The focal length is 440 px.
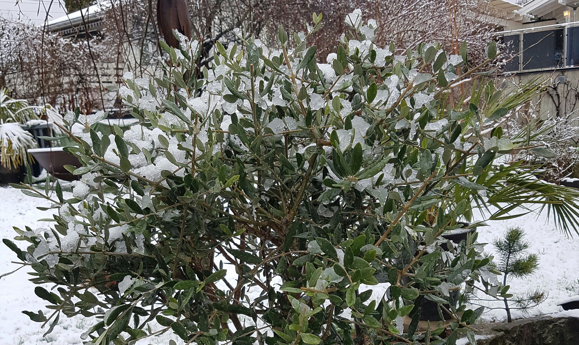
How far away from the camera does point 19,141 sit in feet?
17.3

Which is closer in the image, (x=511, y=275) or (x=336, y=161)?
(x=336, y=161)

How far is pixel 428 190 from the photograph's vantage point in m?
0.90

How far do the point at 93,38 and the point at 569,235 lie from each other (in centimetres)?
518

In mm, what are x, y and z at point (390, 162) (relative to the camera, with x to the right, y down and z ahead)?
(226, -23, 979)

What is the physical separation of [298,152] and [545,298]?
8.82 feet

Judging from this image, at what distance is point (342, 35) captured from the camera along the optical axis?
1.23 metres

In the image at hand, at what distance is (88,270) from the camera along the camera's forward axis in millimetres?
932

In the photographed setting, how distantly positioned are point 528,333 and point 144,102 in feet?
8.06

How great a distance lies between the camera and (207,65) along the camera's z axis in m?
8.73

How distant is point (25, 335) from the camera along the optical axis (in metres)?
2.43

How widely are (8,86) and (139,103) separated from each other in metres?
8.21

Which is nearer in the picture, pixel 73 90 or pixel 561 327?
pixel 561 327

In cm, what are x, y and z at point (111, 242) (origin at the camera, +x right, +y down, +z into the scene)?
(-38, 15, 93)

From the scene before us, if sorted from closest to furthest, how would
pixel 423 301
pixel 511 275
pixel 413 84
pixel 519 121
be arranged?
pixel 413 84, pixel 423 301, pixel 511 275, pixel 519 121

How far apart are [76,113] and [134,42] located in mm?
9002

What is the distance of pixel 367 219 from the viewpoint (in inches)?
38.1

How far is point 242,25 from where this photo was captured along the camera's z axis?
6.78 feet

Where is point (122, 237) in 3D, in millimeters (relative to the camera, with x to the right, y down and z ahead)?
(-355, 139, 929)

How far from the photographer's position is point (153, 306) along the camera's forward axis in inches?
36.9

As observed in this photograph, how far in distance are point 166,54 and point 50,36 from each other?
405 cm

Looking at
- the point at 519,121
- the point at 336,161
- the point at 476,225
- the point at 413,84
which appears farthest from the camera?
the point at 519,121
